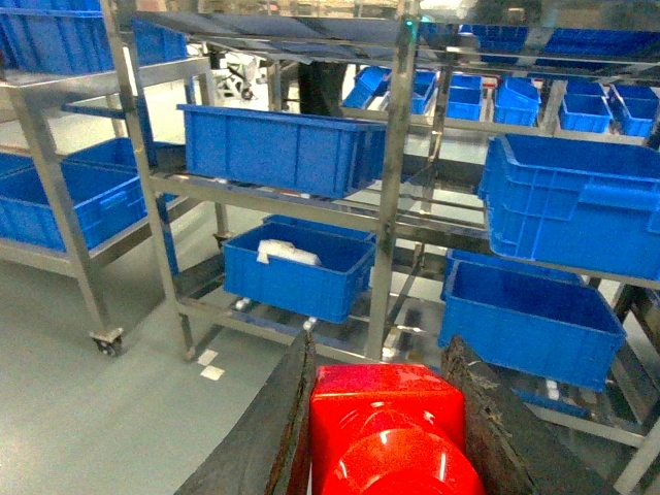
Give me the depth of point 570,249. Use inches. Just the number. 26.7
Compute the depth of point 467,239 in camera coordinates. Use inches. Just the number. 33.1
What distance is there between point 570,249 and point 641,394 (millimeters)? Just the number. 640
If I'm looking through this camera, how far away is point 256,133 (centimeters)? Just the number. 98.6
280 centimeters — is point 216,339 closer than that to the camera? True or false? True.
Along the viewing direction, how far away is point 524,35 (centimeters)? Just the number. 77.1
